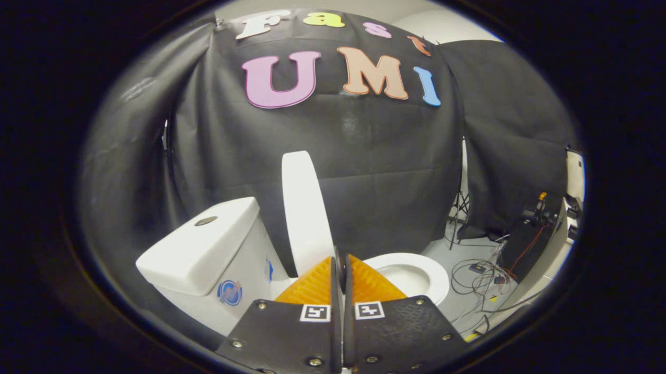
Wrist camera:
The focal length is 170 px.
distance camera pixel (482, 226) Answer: 98.2 cm
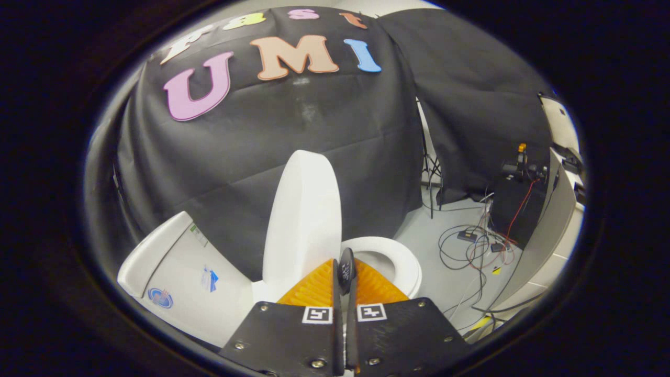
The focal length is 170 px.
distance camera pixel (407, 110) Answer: 78.8 cm
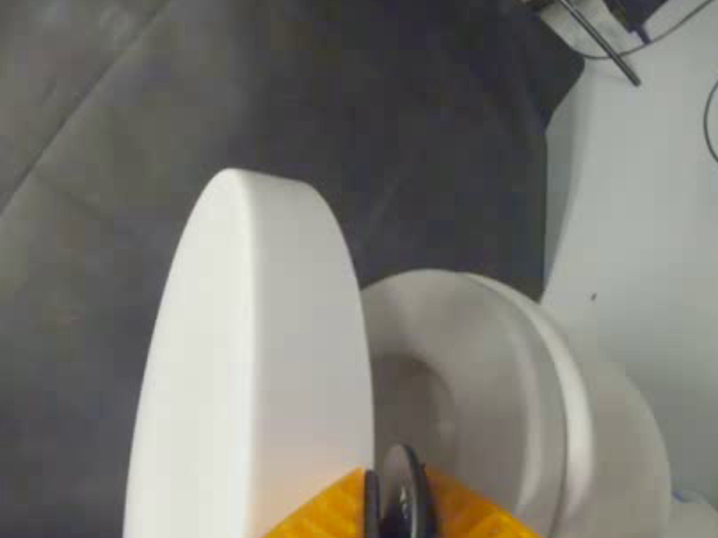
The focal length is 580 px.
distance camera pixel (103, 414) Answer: 57.1 cm
